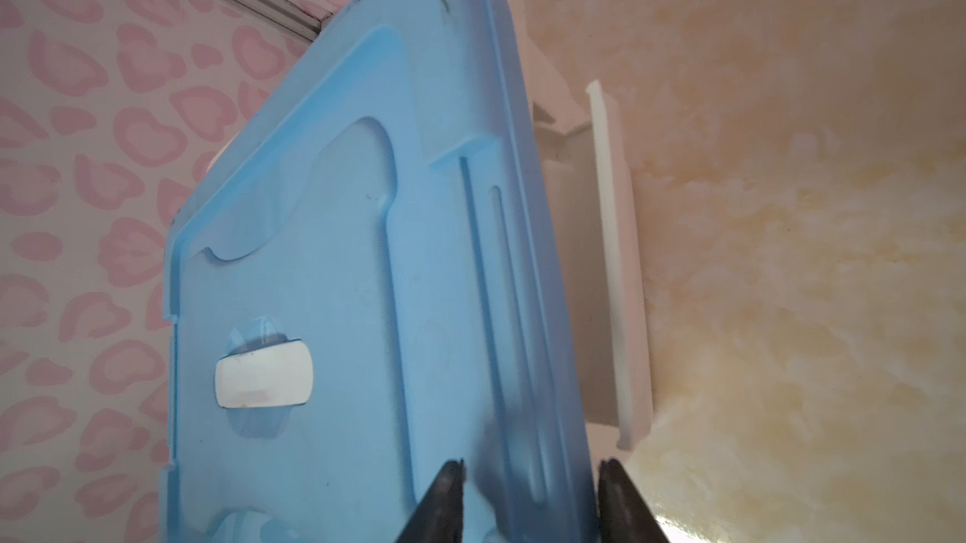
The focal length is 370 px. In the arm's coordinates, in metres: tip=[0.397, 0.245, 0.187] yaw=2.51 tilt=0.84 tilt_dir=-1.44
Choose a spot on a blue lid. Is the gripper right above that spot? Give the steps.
Blue lid: at (363, 231)
Going straight down, the gripper lands at: (524, 481)
Gap right in the picture ~ -0.061 m
Gap up in the picture ~ 0.065 m
Picture right, in the arm's axes = (cos(yaw), sin(yaw)) = (cos(2.51), sin(2.51)) = (-0.807, 0.590)
Picture up, in the arm's axes = (-sin(yaw), cos(yaw)) = (-0.590, -0.807)
Move = gap right * picture right + gap up * picture up = -0.061 * (-0.807, 0.590) + 0.065 * (-0.590, -0.807) = (0.011, -0.088) m
Goal = tip + move = (0.397, 0.245) + (0.011, -0.088) = (0.408, 0.157) m
Length of the move = sqrt(0.011**2 + (-0.088)**2) = 0.089 m
Lined up (within 0.02 m)? 0.089 >= 0.02, so no
